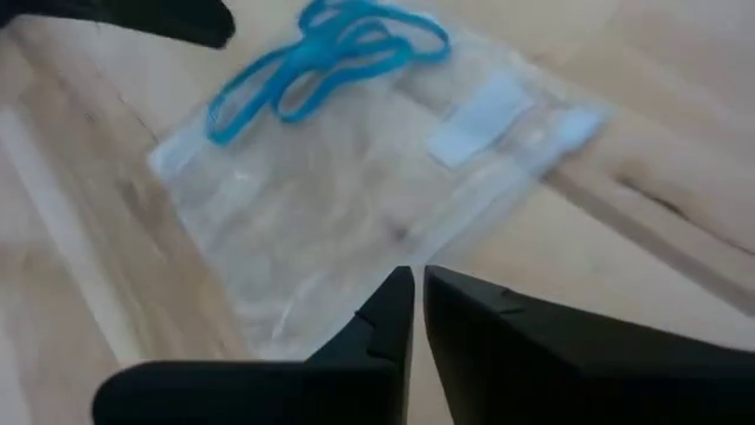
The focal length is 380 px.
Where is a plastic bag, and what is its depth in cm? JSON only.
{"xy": [336, 195], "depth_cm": 16.9}
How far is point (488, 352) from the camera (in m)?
0.061
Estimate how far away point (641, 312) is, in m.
0.122
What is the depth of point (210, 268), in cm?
17.4
